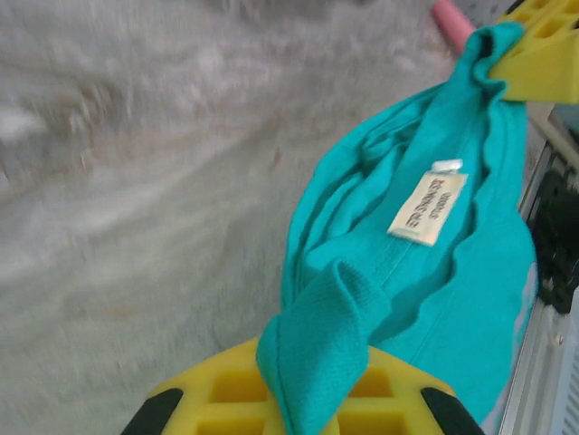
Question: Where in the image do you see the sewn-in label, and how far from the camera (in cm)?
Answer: (426, 209), 13.5 cm

